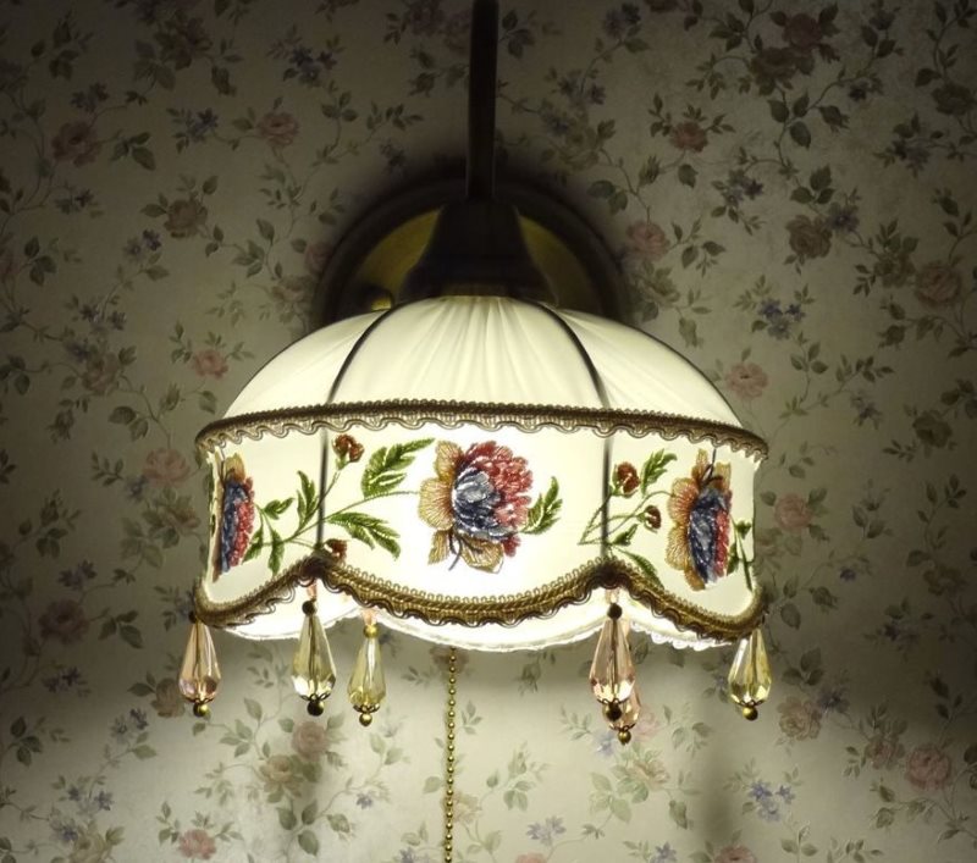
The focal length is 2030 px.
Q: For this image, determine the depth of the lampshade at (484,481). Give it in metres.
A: ~0.907 metres
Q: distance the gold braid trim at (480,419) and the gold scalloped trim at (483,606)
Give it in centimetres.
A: ~8.3 centimetres
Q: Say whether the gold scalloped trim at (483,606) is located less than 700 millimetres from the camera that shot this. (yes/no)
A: No
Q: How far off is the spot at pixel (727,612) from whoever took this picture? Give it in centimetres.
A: ~94.8 centimetres
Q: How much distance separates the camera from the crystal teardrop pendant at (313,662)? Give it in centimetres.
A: ~90.1 centimetres
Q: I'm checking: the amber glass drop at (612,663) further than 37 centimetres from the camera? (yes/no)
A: Yes
